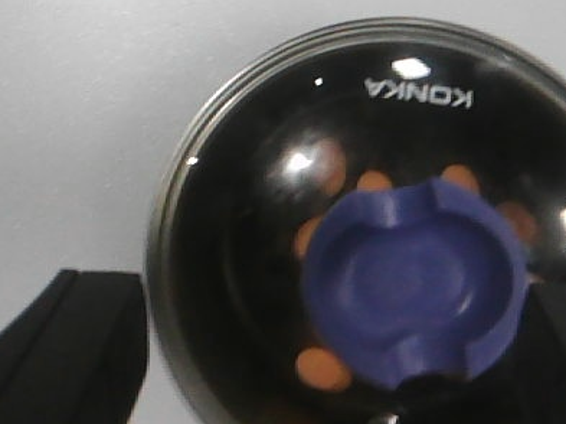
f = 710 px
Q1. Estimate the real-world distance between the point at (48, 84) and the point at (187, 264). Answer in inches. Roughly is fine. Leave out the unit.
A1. 6

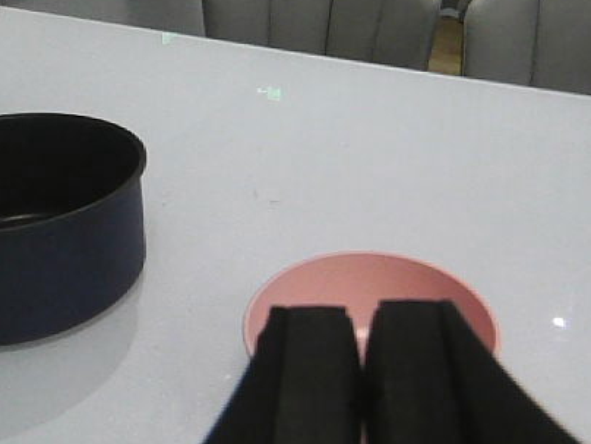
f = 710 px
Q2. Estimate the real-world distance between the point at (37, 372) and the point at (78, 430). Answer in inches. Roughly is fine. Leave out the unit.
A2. 2

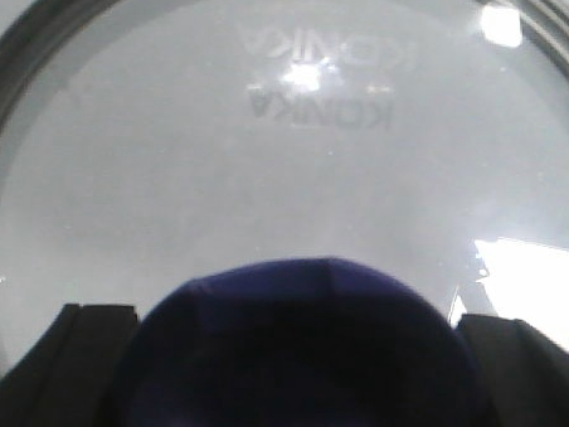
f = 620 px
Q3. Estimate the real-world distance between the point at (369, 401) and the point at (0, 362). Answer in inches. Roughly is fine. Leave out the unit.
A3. 4

